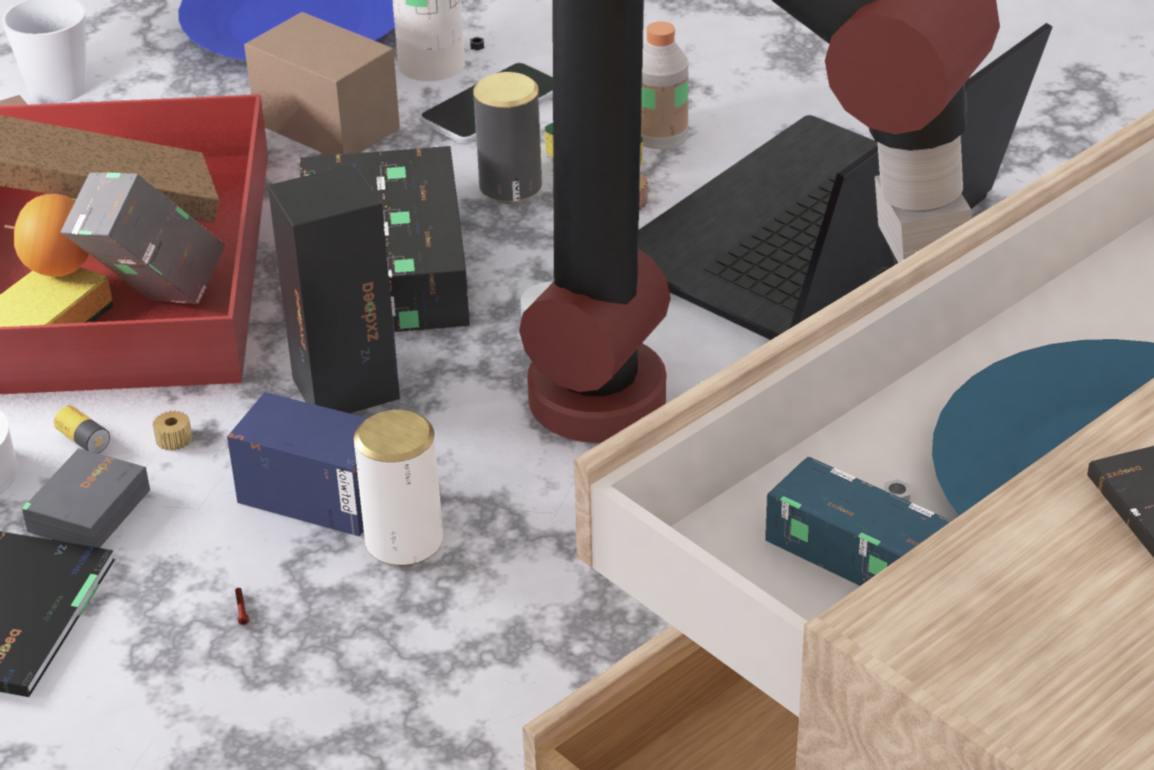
What depth does the camera see the box near (143, 237) at? Measure in m. Number only. Answer: 2.08
What distance is the can near (398, 487) from the camera at? Measure in m. Number only. Answer: 1.82
Distance of point (533, 39) from the lens? Measure in m. Number only. Answer: 2.58
From this vantage point, how far off is the bottle near (664, 88)? Measure in m. Number only. Answer: 2.34
So how far away from us is point (663, 530) in this picture? Measure in m. Number only. Answer: 1.25
From where the camera sits, does point (262, 249) lie nearer than point (588, 258)? Answer: No
In this image, is point (1001, 22) over 5 m away from the camera? Answer: No
